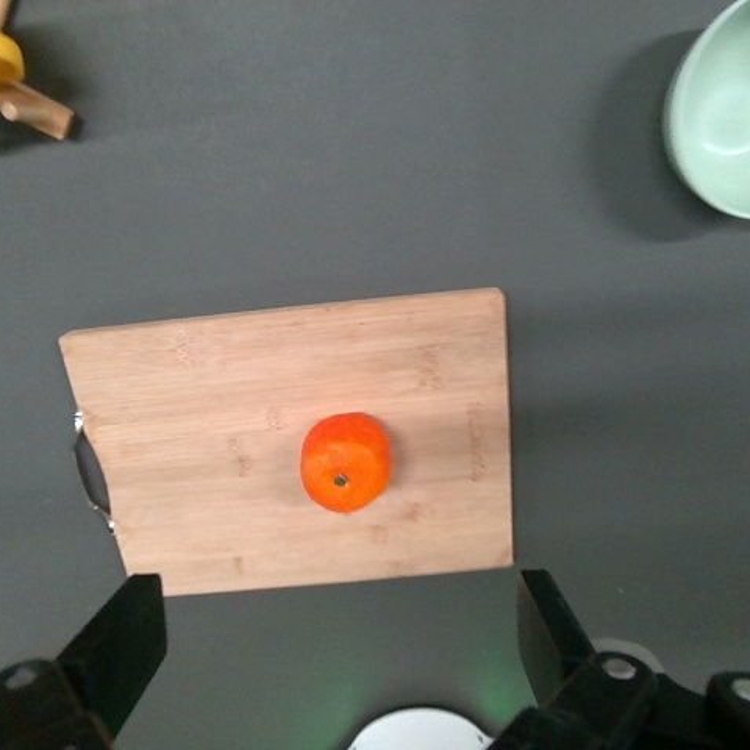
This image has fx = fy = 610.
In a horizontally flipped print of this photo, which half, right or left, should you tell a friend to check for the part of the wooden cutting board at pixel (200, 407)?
right
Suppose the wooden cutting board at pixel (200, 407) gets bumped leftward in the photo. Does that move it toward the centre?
no
